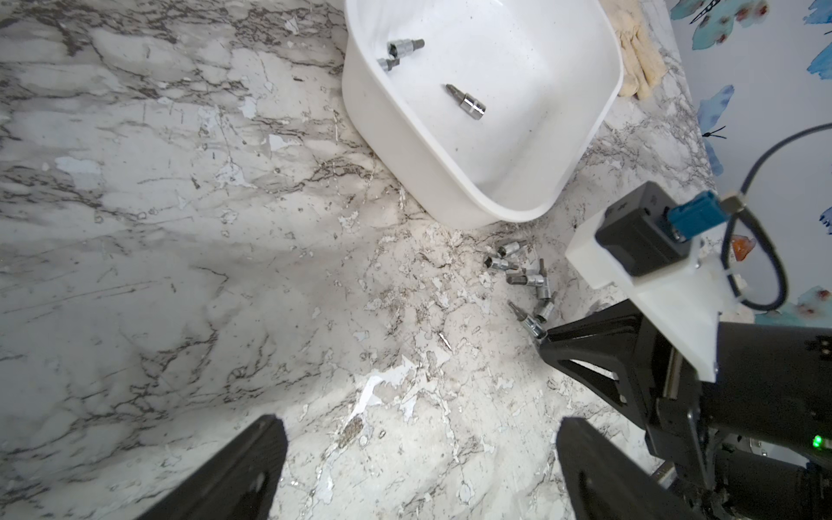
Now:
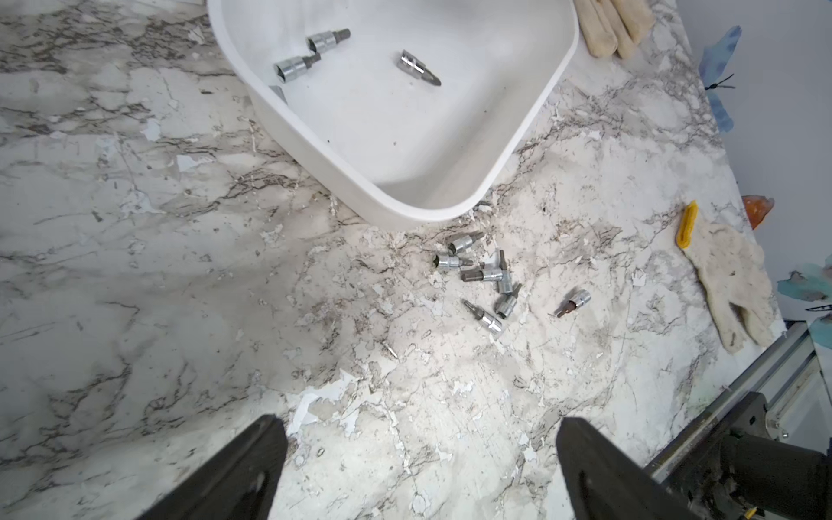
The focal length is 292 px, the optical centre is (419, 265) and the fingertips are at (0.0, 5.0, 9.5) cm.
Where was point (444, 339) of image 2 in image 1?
[491, 336]
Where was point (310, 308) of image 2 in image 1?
[378, 294]
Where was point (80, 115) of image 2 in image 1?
[186, 84]
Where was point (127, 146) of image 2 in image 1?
[226, 120]
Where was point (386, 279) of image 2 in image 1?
[444, 274]
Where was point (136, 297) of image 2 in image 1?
[226, 265]
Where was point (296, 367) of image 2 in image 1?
[364, 349]
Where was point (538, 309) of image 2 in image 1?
[568, 317]
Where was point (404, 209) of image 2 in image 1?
[485, 201]
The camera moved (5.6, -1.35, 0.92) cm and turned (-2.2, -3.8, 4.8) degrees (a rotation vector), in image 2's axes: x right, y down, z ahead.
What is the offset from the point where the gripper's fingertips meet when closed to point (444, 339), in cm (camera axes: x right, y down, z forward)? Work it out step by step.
Same point in image 1: (491, 336)
Lens distortion: small
With the camera's turn undone = (491, 336) rotated by (2.2, 3.8, -4.8) degrees = (517, 318)
Parallax in x = 517 - 444 = 73 px
Pixels from centre = 517 - 419 = 98 px
Depth = (focal length * move right - pixels from centre * move ahead) / parallax = (292 * 5.6 - 98 * 0.92) / 73 = (1635.2 - 90.16) / 73 = 1545.04 / 73 = 21.2 cm
Right of the camera ~ 1.8 cm
Down from the camera ~ 5.1 cm
From the fingertips = (right, down, depth) - fingertips = (1.8, 5.1, 21.2) - (0.0, 5.0, 9.5) = (1.8, 0.1, 11.7) cm
Between the fingers? no
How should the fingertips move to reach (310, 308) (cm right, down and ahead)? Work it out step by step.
Same point in image 1: (378, 294)
Lens distortion: small
With the camera's turn undone = (378, 294) rotated by (2.2, 3.8, -4.8) degrees = (400, 285)
Parallax in x = 400 - 310 = 90 px
Pixels from centre = 400 - 419 = -19 px
Depth = (focal length * move right - pixels from centre * move ahead) / parallax = (292 * 5.6 - (-19) * 0.92) / 90 = (1635.2 - (-17.48)) / 90 = 1652.68 / 90 = 18.4 cm
Right of the camera = (x - centre x) * depth / focal length = (310 - 419) * 18.4 / 292 = -6.9 cm
Down from the camera = (y - centre y) * depth / focal length = (308 - 265) * 18.4 / 292 = 2.7 cm
From the fingertips = (right, down, depth) - fingertips = (-6.9, 2.7, 18.4) - (0.0, 5.0, 9.5) = (-6.9, -2.3, 8.9) cm
Between the fingers? no
